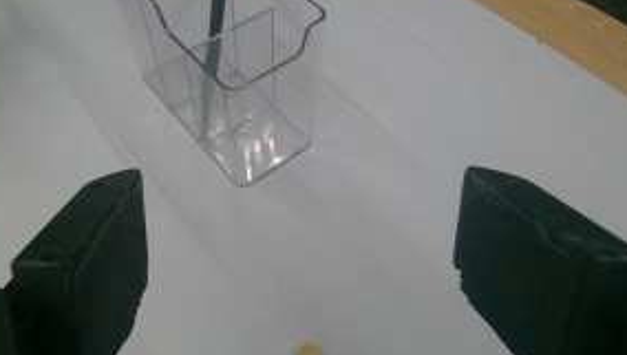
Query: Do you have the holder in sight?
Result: Yes
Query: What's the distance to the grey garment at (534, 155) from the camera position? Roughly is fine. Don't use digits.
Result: No grey garment in this image
